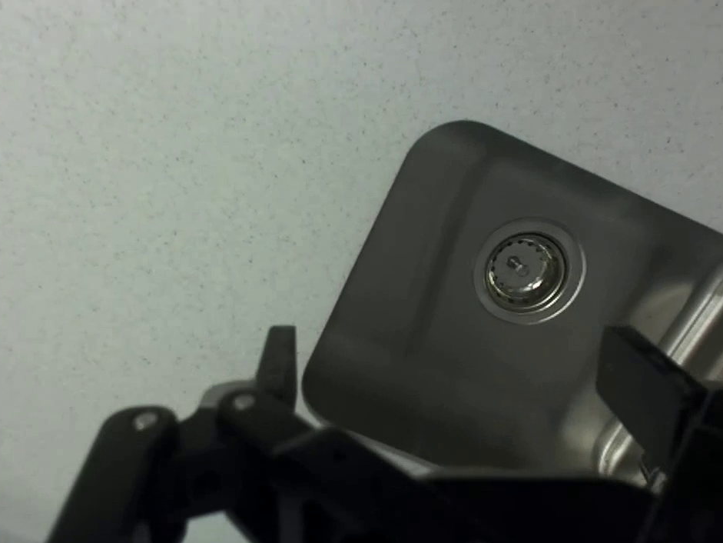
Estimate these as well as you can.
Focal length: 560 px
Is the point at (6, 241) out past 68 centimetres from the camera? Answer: No.
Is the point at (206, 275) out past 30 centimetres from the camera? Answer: Yes.
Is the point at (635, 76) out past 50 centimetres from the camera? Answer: No.
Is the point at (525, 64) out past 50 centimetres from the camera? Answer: No.
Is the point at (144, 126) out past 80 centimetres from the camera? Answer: No.
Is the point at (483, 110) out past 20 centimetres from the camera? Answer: Yes.
